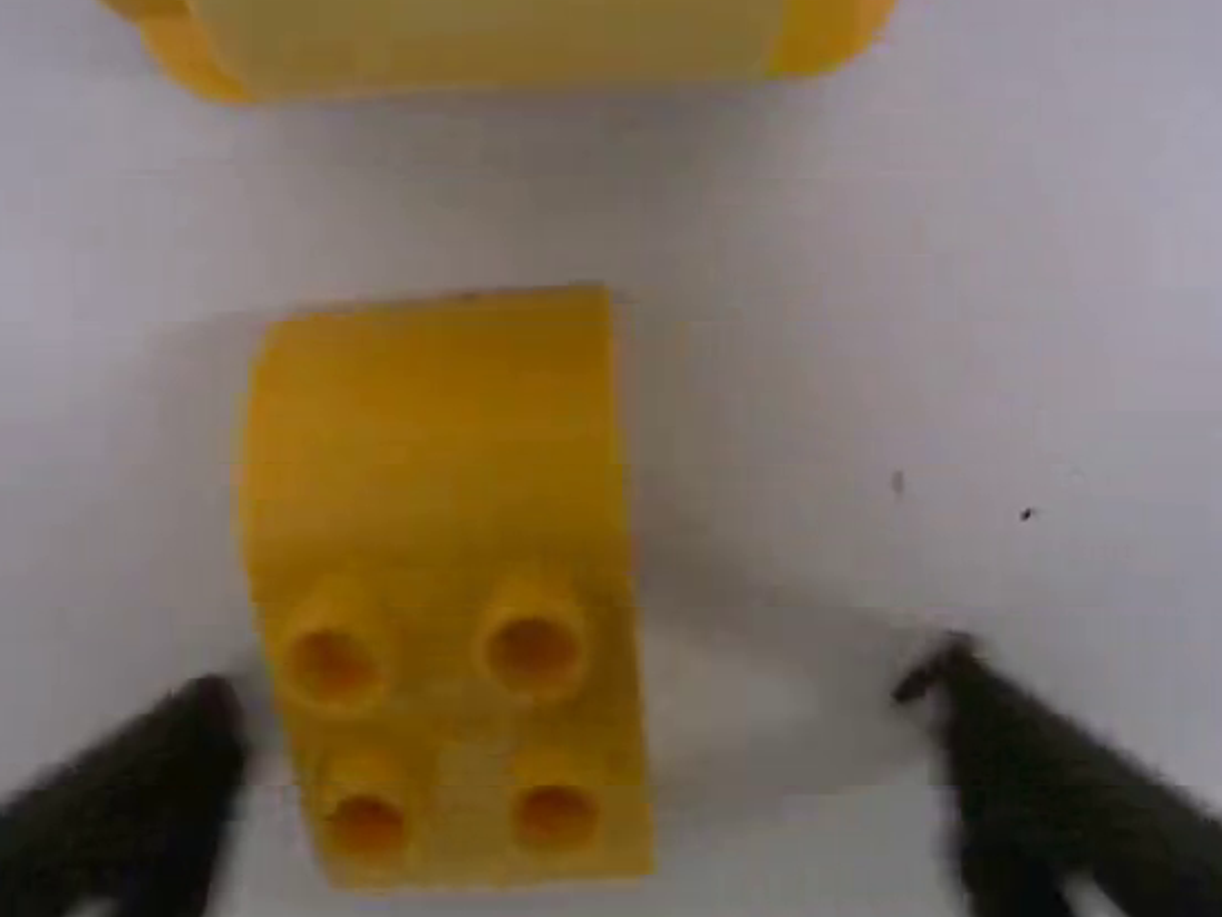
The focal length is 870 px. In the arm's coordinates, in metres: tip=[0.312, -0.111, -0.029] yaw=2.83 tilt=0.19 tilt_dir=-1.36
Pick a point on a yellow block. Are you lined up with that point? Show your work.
Yellow block: pixel (447, 581)
Spot straight below the gripper: (592, 717)
Gap right in the image ≈ -0.010 m
Gap up in the image ≈ 0.027 m
Image right, in the arm's axes = (cos(yaw), sin(yaw)) = (cos(2.83), sin(2.83)) = (-0.952, 0.307)
Image up, in the arm's axes = (-sin(yaw), cos(yaw)) = (-0.307, -0.952)
Move = gap right × image right + gap up × image up = -0.010 × (-0.952, 0.307) + 0.027 × (-0.307, -0.952) = (0.001, -0.029) m
New position = tip + move = (0.312, -0.111) + (0.001, -0.029) = (0.313, -0.140) m
Distance to move = √(0.001² + (-0.029)²) = 0.029 m
Lined up (within 0.02 m)? 0.029 ≥ 0.02, so no
